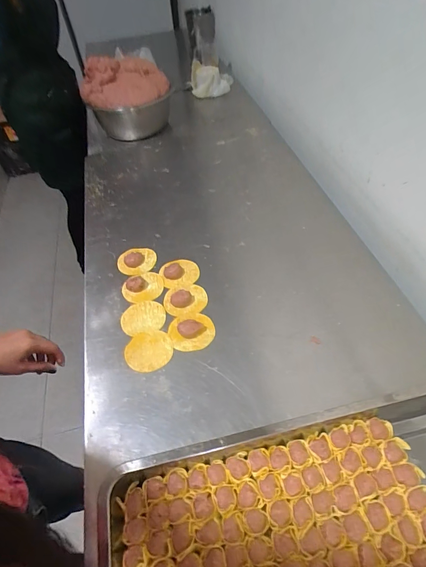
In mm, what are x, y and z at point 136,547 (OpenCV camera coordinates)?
(-92, 316, 407)

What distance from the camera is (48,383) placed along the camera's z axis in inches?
55.10

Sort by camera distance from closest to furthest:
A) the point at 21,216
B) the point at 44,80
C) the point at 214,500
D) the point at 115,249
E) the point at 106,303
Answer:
the point at 214,500
the point at 106,303
the point at 115,249
the point at 44,80
the point at 21,216

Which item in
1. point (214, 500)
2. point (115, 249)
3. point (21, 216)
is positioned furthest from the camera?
point (21, 216)

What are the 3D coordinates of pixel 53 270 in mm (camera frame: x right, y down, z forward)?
(-820, -67, 1750)

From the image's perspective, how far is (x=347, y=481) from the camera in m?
0.435

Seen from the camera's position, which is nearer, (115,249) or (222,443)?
(222,443)

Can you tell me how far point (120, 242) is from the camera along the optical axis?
79.2cm

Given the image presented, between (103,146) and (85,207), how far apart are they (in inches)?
14.46

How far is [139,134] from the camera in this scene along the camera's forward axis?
1.145 metres

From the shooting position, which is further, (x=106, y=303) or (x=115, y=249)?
(x=115, y=249)

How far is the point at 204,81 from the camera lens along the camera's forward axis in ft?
3.814

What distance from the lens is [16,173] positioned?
224.2 centimetres

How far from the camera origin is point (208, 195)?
2.979 feet

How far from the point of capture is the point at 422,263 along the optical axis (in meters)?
0.637

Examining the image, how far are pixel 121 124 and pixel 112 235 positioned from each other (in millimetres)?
505

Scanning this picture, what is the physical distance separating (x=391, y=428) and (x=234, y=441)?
0.219m

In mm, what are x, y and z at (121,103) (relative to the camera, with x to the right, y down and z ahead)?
(-281, -554, 1045)

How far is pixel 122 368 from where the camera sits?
597mm

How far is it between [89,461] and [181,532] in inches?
6.72

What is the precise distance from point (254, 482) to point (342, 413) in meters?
0.150

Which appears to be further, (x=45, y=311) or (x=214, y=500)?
(x=45, y=311)

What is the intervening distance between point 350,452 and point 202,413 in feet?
0.714
